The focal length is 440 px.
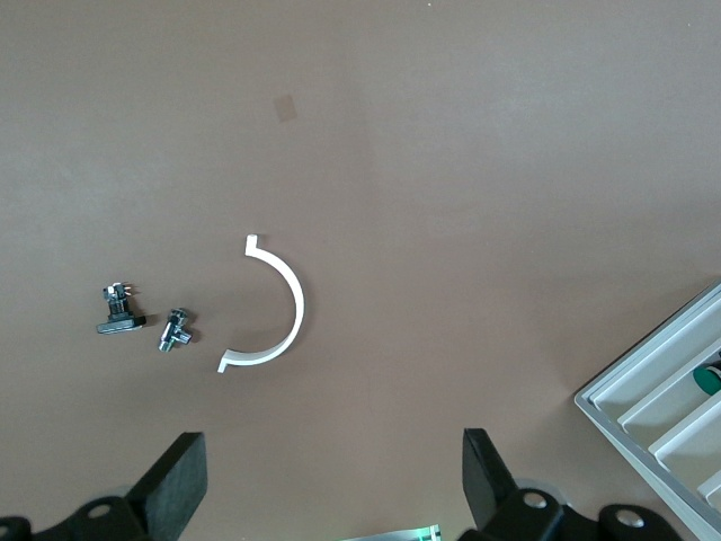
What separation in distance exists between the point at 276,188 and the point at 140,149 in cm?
18.0

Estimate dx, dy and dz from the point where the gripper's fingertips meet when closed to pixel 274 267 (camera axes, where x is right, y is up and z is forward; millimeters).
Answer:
(-110, 73, 423)

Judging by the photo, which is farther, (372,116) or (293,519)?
(293,519)

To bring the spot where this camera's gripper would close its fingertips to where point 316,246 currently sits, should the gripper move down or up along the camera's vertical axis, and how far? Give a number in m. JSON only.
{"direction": "up", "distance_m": 0.101}

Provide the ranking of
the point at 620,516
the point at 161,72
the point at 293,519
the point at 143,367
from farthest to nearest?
the point at 293,519, the point at 143,367, the point at 161,72, the point at 620,516

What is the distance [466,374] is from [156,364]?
1.442 feet

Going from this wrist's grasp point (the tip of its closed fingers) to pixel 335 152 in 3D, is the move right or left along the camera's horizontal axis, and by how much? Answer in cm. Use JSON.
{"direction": "left", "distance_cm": 2.7}

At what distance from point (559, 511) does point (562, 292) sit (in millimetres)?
550

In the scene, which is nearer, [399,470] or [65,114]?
[65,114]

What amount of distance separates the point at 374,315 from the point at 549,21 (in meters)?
0.429

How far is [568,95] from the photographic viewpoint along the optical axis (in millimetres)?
549

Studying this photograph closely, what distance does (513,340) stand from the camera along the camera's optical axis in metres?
0.613

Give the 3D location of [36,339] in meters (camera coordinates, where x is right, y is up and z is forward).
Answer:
(-0.455, -0.089, 0.601)

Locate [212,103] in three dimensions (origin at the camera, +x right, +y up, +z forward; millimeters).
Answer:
(-190, 216, 544)

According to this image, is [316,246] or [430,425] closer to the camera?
[316,246]

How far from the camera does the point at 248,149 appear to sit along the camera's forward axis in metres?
0.556

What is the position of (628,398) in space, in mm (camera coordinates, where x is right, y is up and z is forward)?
(360, -168, 590)

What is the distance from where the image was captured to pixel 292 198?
56.9 cm

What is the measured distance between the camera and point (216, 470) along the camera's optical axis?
0.644 meters

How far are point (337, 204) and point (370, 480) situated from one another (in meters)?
0.411

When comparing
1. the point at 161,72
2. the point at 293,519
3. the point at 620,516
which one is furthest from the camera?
the point at 293,519

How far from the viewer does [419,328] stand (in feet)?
1.990

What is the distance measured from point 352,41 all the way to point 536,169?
0.285 metres

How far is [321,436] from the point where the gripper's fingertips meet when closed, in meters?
0.506

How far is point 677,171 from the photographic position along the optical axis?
57.0cm

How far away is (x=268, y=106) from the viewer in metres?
0.546

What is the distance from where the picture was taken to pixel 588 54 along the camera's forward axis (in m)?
0.540
